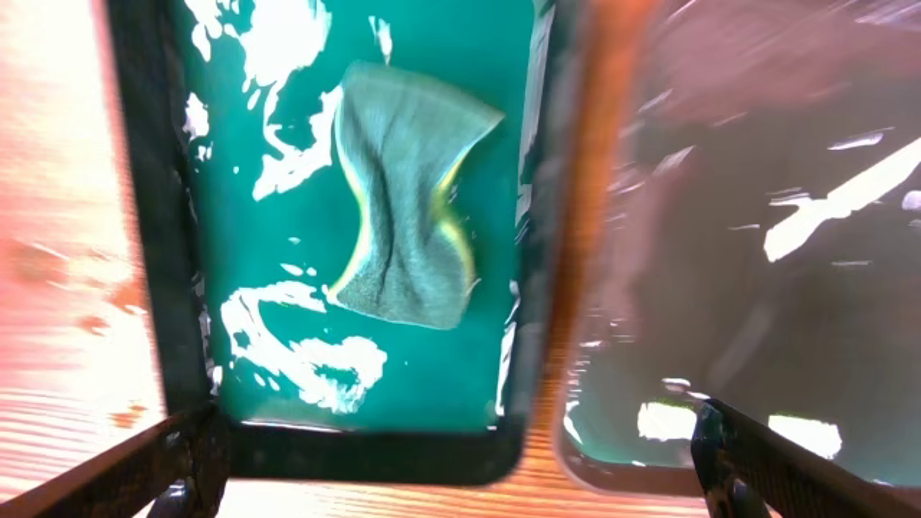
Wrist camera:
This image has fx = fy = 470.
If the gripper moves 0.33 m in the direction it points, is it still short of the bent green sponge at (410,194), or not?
no
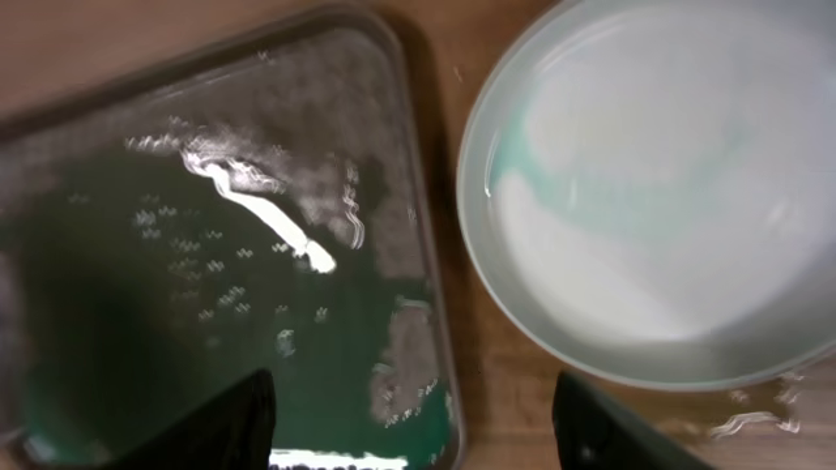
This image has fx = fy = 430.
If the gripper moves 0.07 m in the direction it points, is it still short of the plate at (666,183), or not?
yes
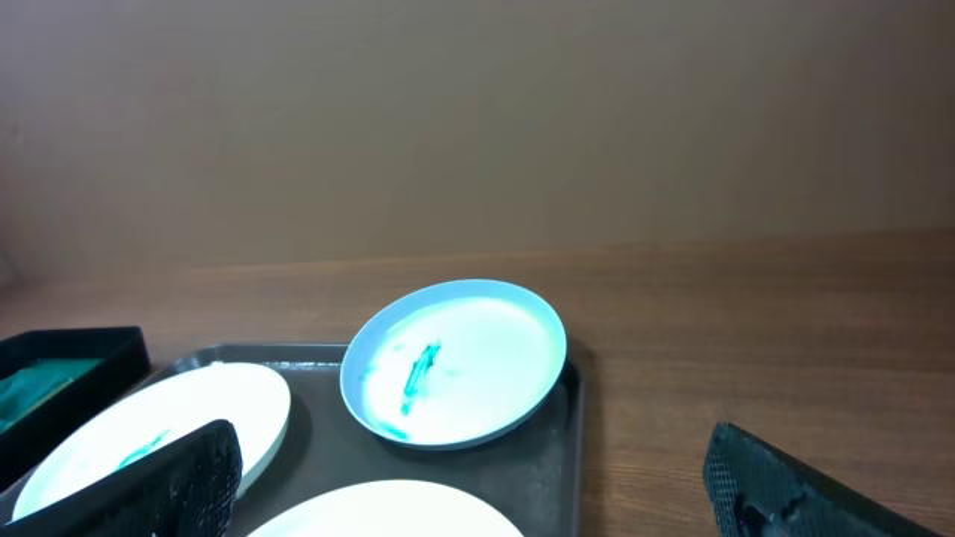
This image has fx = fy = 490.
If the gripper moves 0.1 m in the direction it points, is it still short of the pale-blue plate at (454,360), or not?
yes
